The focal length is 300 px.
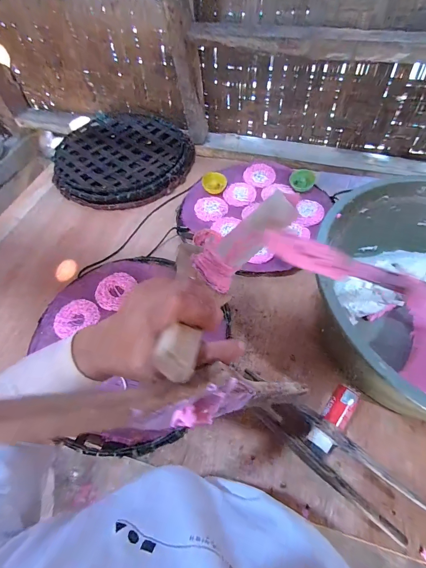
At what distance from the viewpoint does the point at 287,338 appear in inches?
21.77

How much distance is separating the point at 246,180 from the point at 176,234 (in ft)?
0.812

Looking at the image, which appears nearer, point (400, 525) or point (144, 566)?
point (144, 566)

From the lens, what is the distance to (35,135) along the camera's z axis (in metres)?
1.179

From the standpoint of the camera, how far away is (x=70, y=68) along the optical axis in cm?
95.8

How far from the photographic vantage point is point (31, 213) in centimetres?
75.6

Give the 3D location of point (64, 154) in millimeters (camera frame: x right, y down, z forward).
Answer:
(-418, -365, 839)

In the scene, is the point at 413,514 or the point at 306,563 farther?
the point at 413,514

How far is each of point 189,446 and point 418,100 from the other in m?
0.924

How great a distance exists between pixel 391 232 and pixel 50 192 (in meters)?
0.831

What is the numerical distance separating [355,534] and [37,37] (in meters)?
1.420

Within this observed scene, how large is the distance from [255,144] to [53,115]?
835 millimetres

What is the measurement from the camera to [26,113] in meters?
1.134

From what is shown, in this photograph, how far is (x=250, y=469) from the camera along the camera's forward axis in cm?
44.8

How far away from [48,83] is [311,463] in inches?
52.80

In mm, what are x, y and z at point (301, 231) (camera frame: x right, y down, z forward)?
(200, -120, 673)

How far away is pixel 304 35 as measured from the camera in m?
0.636

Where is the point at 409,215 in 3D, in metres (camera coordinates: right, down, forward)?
(0.384, -0.135, 0.574)

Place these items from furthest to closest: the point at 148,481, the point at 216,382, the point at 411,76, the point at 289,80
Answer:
the point at 289,80 → the point at 411,76 → the point at 148,481 → the point at 216,382

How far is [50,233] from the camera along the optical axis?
2.321 feet

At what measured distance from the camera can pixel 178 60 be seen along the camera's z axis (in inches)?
29.35

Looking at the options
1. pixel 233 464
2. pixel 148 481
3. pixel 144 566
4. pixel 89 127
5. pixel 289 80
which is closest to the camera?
pixel 144 566
